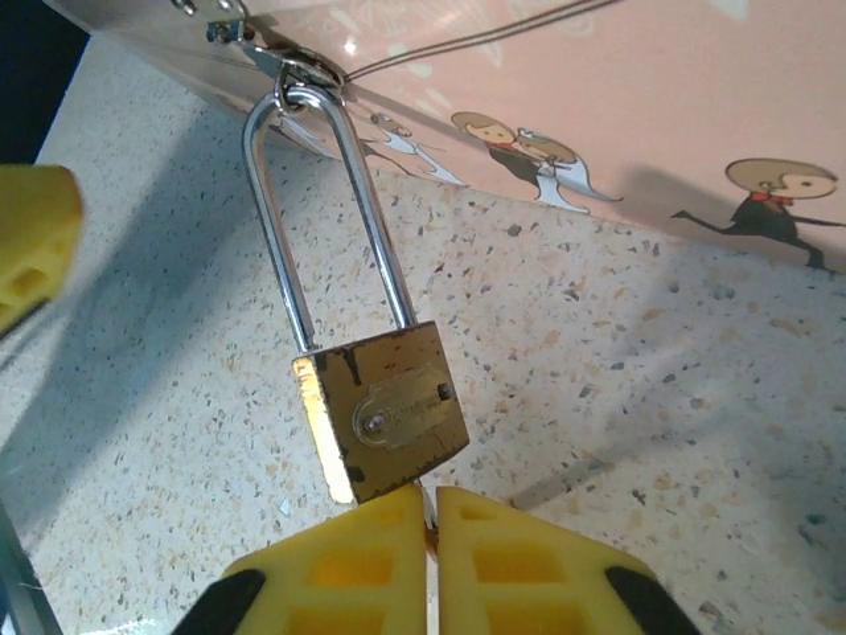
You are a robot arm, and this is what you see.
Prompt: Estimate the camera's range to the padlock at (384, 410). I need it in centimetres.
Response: ~8.9 centimetres

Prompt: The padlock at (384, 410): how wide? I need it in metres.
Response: ~0.025 metres

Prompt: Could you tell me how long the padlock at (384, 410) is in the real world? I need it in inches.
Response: ~3.3 inches

